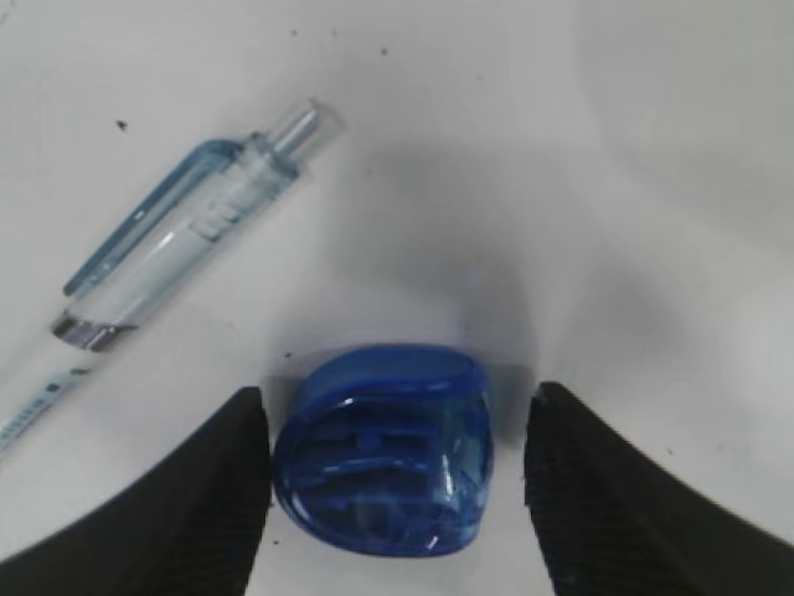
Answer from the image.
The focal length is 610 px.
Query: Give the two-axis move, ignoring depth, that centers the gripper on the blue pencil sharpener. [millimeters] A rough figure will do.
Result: 2 left, 3 down
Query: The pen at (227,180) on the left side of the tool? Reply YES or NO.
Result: YES
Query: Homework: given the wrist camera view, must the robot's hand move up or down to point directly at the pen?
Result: up
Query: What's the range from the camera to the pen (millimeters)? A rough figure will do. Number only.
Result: 107
